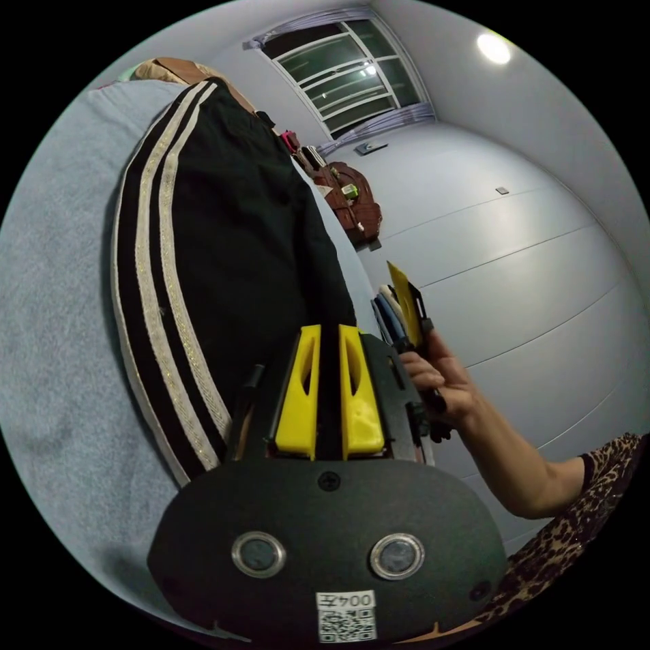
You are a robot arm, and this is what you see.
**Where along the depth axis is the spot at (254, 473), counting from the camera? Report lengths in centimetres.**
4.6

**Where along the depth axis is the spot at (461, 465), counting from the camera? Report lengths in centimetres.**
67.2

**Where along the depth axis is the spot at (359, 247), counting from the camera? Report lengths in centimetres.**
145.9

